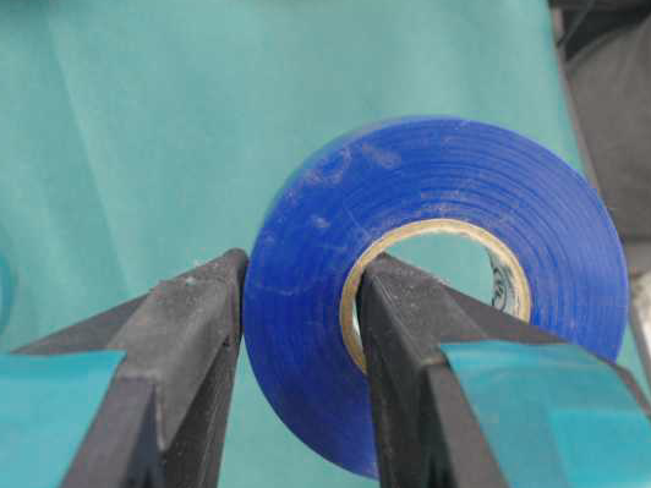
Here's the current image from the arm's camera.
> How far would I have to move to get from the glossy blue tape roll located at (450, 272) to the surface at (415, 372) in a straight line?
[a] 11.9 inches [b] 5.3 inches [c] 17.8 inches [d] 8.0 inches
[a]
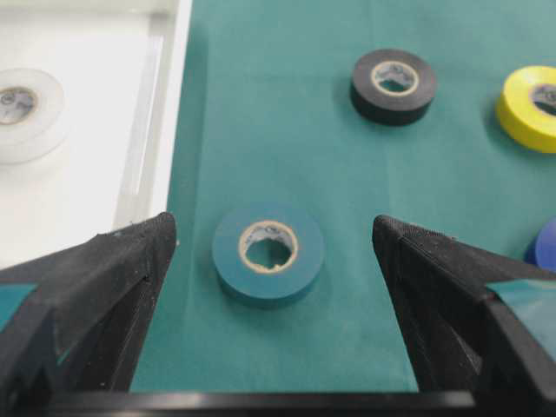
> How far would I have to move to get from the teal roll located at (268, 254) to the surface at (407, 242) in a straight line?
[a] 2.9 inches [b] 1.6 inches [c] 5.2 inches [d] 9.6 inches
[d]
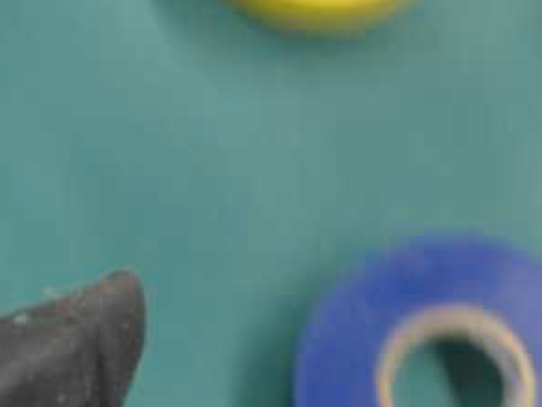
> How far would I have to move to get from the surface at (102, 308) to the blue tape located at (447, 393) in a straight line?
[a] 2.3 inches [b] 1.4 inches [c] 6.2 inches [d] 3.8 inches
[c]
